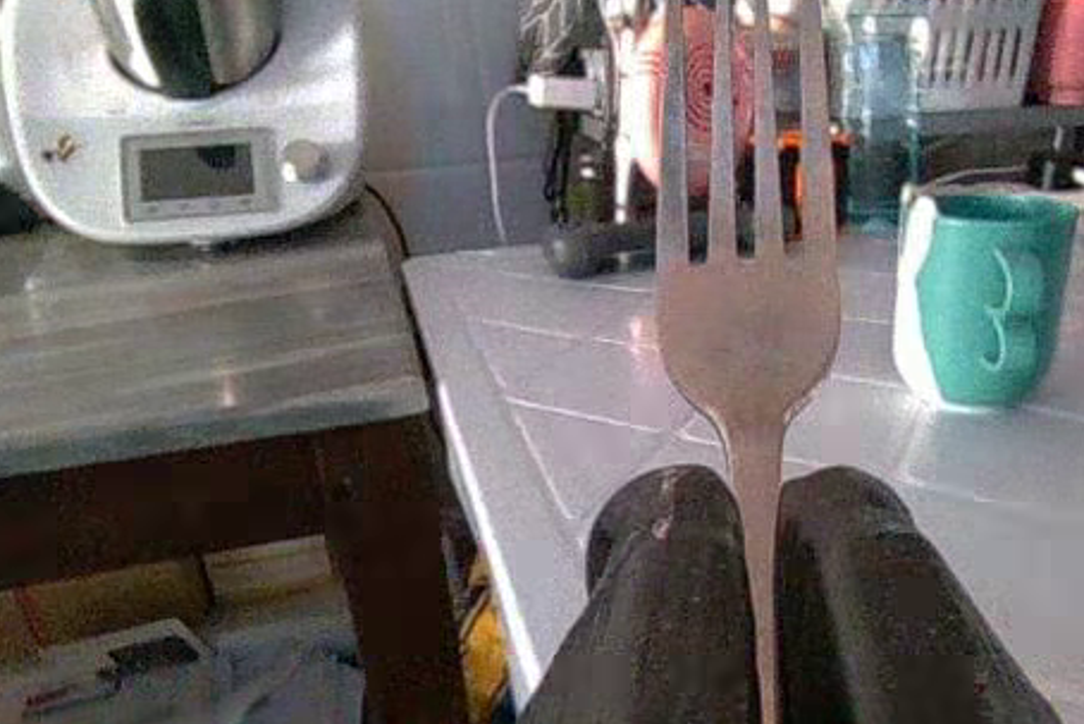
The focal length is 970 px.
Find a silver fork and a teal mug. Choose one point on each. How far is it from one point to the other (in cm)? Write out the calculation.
Silver fork: at (746, 326), depth ≈ 11.8 cm
Teal mug: at (984, 266), depth ≈ 42.2 cm
Offset in the image plane ≈ 14.7 cm
Depth offset = 42.2 − 11.8 = 30.4 cm
Straight-line distance = √(offset in the image plane² + depth offset²) = √(14.7² + 30.4²) = 33.8 cm
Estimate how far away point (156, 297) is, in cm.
71.1
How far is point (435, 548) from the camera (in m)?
0.592
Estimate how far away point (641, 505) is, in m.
0.089
